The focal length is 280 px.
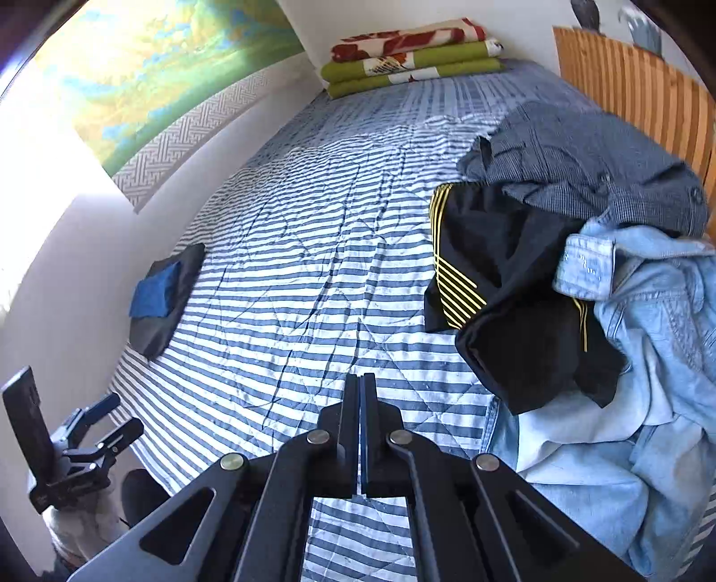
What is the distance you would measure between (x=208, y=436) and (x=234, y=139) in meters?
1.09

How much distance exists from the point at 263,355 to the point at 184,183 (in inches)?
30.73

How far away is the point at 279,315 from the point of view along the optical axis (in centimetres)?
39.5

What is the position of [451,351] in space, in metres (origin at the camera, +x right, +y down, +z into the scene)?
(0.096, 0.043, 0.271)

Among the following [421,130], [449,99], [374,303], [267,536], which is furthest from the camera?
[449,99]

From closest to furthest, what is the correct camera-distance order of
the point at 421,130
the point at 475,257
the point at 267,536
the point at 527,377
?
1. the point at 267,536
2. the point at 527,377
3. the point at 475,257
4. the point at 421,130

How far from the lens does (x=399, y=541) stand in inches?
7.37

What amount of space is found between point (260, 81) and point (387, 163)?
102.4 cm

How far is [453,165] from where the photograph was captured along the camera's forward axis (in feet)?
1.41

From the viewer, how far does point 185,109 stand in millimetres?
637

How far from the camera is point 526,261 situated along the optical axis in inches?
8.18

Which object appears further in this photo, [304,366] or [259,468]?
[304,366]

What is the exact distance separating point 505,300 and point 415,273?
16.7 centimetres

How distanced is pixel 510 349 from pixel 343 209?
390 mm

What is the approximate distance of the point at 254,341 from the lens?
387 mm

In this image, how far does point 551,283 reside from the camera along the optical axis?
0.629ft

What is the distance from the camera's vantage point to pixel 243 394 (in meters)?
0.34

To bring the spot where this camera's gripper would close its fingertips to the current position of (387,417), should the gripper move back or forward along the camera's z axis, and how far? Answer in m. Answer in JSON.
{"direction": "back", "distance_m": 0.041}

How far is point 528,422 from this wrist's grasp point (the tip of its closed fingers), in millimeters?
156

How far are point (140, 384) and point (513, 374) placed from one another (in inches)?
26.78

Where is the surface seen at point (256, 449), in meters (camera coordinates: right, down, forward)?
(-0.124, 0.171, 0.293)

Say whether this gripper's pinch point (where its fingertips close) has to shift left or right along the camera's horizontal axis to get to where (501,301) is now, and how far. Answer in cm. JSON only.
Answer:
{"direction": "right", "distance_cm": 10.3}

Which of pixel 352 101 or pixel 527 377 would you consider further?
pixel 352 101

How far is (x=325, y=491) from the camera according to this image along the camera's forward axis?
62mm

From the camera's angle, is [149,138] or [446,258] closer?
[446,258]

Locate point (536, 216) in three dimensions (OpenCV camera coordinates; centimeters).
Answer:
(19.8, -10.5, 24.8)

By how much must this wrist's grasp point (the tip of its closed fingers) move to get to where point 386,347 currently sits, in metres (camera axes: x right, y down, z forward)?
(0.031, 0.005, 0.175)
